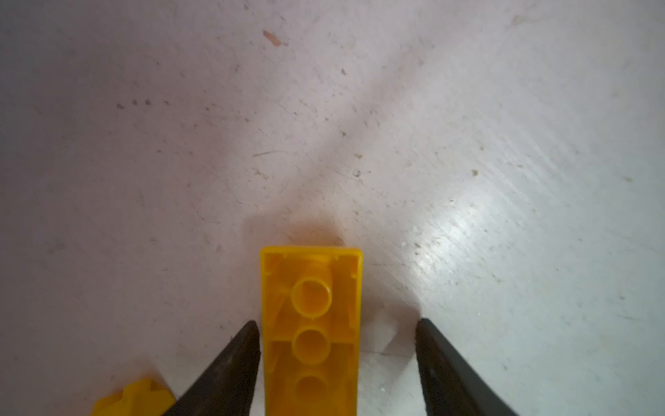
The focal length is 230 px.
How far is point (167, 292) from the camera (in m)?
0.099
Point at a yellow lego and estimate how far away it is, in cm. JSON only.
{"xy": [310, 278], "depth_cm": 7.3}
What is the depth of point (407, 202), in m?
0.089
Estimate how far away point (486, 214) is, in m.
0.089
